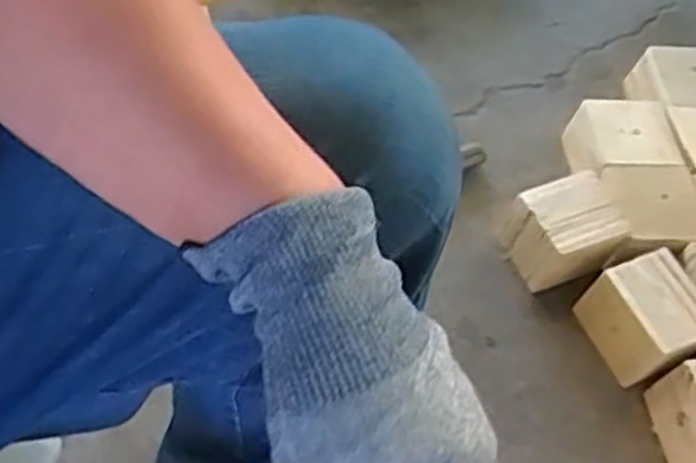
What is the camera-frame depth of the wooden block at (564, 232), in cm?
85.0
